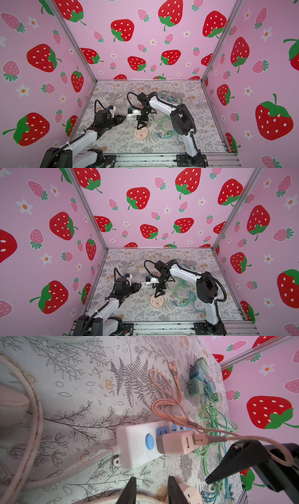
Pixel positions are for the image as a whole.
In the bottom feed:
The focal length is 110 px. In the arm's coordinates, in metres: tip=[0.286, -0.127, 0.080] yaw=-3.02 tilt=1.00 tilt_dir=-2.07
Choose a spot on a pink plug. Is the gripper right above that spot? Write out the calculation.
Pink plug: at (177, 441)
Going straight down, the gripper lands at: (114, 473)
Gap right in the image ~ 0.049 m
Gap up in the image ~ 0.036 m
Image right, in the arm's axes = (cos(yaw), sin(yaw)) = (cos(-3.02), sin(-3.02)) = (-0.993, -0.121)
Image up, in the arm's axes = (-sin(yaw), cos(yaw)) = (0.121, -0.993)
Move = gap right * image right + gap up * image up = 0.049 * (-0.993, -0.121) + 0.036 * (0.121, -0.993) = (-0.044, -0.042) m
Goal = tip + move = (0.286, -0.127) + (-0.044, -0.042) = (0.242, -0.169) m
Length of the move = sqrt((-0.044)**2 + (-0.042)**2) = 0.061 m
Lined up (within 0.02 m)? 0.061 >= 0.02, so no
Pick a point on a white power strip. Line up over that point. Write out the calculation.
White power strip: at (135, 441)
Going straight down, the gripper lands at: (114, 473)
Gap right in the image ~ 0.008 m
Gap up in the image ~ 0.036 m
Image right, in the arm's axes = (cos(yaw), sin(yaw)) = (cos(-3.02), sin(-3.02)) = (-0.993, -0.121)
Image up, in the arm's axes = (-sin(yaw), cos(yaw)) = (0.121, -0.993)
Move = gap right * image right + gap up * image up = 0.008 * (-0.993, -0.121) + 0.036 * (0.121, -0.993) = (-0.004, -0.037) m
Goal = tip + move = (0.286, -0.127) + (-0.004, -0.037) = (0.282, -0.164) m
Length of the move = sqrt((-0.004)**2 + (-0.037)**2) = 0.037 m
Already lined up (within 0.02 m)? 0.037 >= 0.02, so no
